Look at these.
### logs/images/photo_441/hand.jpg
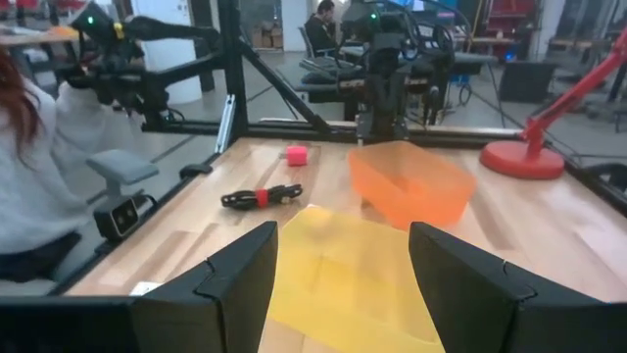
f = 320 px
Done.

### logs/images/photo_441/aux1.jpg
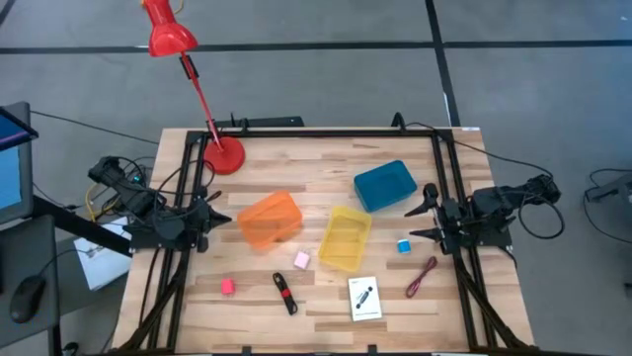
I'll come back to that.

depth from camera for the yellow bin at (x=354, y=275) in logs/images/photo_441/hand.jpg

about 15.0 inches

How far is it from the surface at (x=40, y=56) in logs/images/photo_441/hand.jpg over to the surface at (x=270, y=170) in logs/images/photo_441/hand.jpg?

about 142.3 inches

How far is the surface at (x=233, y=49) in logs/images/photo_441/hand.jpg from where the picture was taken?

about 28.8 inches

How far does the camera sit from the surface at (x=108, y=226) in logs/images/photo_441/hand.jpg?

about 16.4 inches

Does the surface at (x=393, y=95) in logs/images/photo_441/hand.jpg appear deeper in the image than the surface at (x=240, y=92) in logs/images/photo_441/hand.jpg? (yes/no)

no

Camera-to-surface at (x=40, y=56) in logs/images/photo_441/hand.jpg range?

about 117.2 inches

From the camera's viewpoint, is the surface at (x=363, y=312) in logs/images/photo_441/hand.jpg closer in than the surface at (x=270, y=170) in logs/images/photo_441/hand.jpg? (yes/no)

yes

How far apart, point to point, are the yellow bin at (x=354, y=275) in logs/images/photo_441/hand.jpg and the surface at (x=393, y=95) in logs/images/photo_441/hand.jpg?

about 14.2 inches

